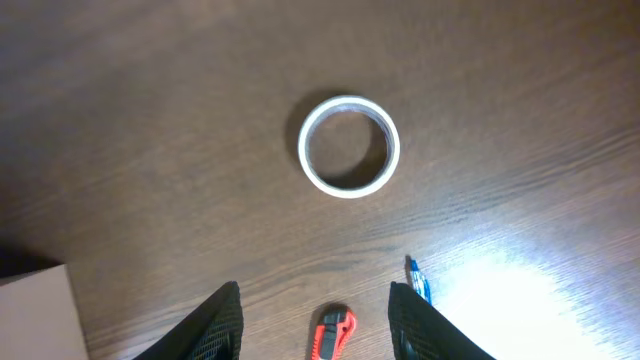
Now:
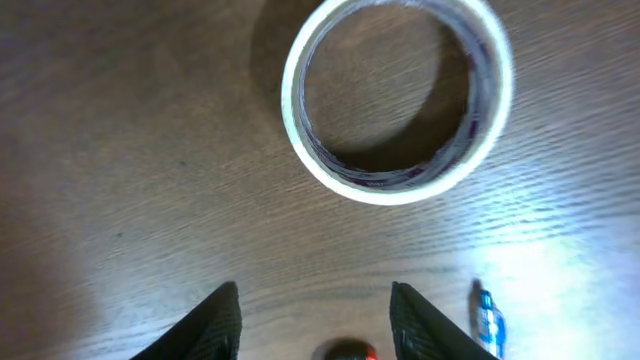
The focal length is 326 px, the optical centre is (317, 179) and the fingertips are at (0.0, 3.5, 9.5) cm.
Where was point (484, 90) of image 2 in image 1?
[389, 144]
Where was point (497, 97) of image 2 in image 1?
[393, 145]
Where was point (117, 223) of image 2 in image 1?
[198, 223]
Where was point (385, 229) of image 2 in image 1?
[353, 221]
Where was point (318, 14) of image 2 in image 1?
[315, 113]
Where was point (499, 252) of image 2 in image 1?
[418, 235]
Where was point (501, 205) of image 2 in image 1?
[413, 206]
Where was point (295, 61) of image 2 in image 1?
[305, 135]
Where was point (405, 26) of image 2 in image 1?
[354, 120]
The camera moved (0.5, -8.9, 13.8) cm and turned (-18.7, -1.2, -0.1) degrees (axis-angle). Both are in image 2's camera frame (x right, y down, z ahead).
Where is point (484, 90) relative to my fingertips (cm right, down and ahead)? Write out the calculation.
Match in image 1: (389, 144)
Lens distortion: small
Corrected for the turn = (389, 144) rotated by (18.7, 1.2, 0.1) degrees = (404, 28)
Parallax in x = 404 - 484 = -80 px
Pixels from centre = 404 - 317 = 87 px
Depth = (focal length * move right - pixels from centre * move ahead) / parallax = (326 * 0.5 - 87 * 13.8) / (-80) = (163 - 1200.6) / (-80) = -1037.6 / (-80) = 13.0 cm
Right of the camera = (x - centre x) * depth / focal length = (484 - 317) * 13.0 / 326 = 6.7 cm
Down from the camera = (y - centre y) * depth / focal length = (90 - 179) * 13.0 / 326 = -3.5 cm
Offset = (right, down, depth) - fingertips = (6.7, -3.5, 13.0) - (0.0, 3.5, 9.5) = (6.7, -7.0, 3.5) cm
Between the fingers? no
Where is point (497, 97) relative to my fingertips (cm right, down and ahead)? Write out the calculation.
Match in image 1: (393, 145)
Lens distortion: small
Corrected for the turn = (393, 145) rotated by (18.7, 1.2, 0.1) degrees = (408, 29)
Parallax in x = 408 - 497 = -89 px
Pixels from centre = 408 - 317 = 91 px
Depth = (focal length * move right - pixels from centre * move ahead) / parallax = (326 * 0.5 - 91 * 13.8) / (-89) = (163 - 1255.8) / (-89) = -1092.8 / (-89) = 12.3 cm
Right of the camera = (x - centre x) * depth / focal length = (497 - 317) * 12.3 / 326 = 6.8 cm
Down from the camera = (y - centre y) * depth / focal length = (97 - 179) * 12.3 / 326 = -3.1 cm
Offset = (right, down, depth) - fingertips = (6.8, -3.1, 12.3) - (0.0, 3.5, 9.5) = (6.8, -6.6, 2.8) cm
Between the fingers? no
